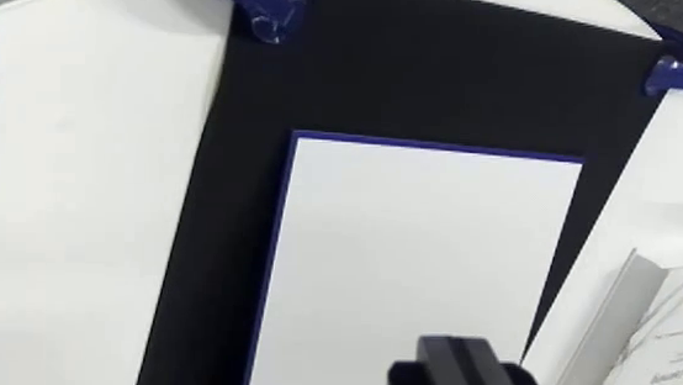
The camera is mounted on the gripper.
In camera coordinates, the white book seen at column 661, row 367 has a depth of 0.808 m.
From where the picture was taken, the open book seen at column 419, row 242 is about 0.526 m away.
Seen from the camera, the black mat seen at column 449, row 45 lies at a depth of 0.477 m.
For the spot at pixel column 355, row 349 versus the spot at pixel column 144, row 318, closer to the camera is the spot at pixel column 144, row 318.
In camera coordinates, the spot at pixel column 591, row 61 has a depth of 0.558 m.
